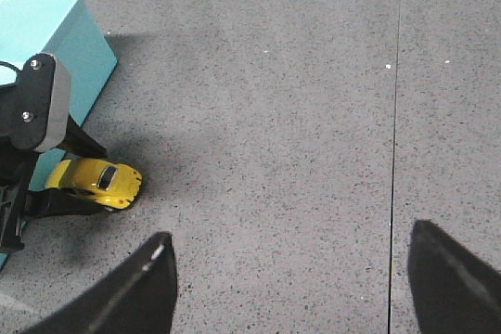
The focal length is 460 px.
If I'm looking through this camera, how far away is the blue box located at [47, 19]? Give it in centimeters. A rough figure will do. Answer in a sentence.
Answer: Seen from the camera, the blue box located at [47, 19] lies at a depth of 56cm.
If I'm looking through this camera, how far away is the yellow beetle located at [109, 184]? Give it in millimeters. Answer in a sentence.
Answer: Along the camera's viewing axis, the yellow beetle located at [109, 184] is 425mm out.
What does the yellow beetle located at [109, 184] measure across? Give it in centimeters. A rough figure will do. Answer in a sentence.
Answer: The width of the yellow beetle located at [109, 184] is 4cm.
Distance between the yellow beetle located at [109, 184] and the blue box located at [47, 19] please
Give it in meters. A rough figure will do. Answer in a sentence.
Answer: The direct distance between the yellow beetle located at [109, 184] and the blue box located at [47, 19] works out to 0.26m.
